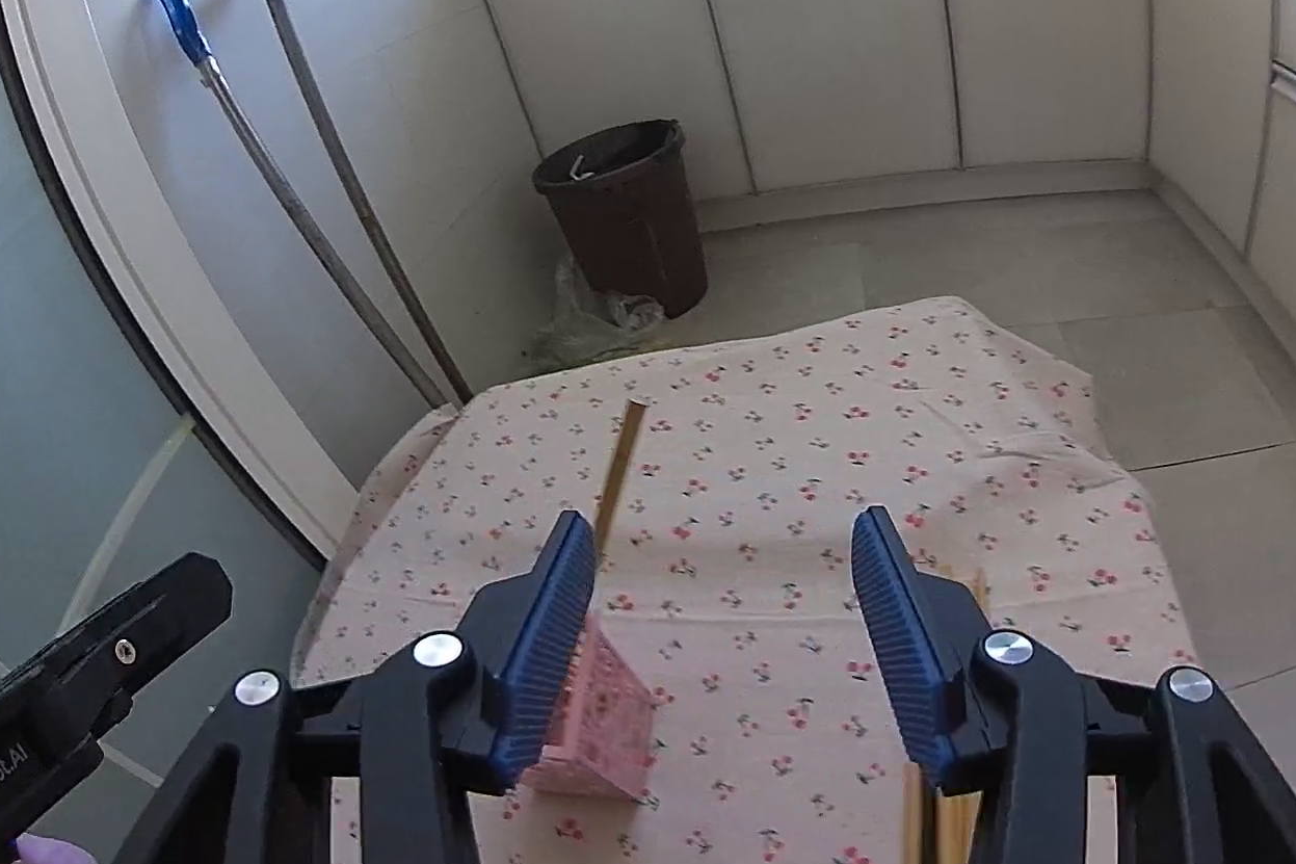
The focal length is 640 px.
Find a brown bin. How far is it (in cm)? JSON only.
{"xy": [617, 190], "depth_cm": 91.3}
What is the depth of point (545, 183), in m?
0.945
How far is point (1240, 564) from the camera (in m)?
0.503
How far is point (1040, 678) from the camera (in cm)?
6.3
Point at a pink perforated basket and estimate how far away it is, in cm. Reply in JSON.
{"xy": [593, 754], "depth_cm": 24.5}
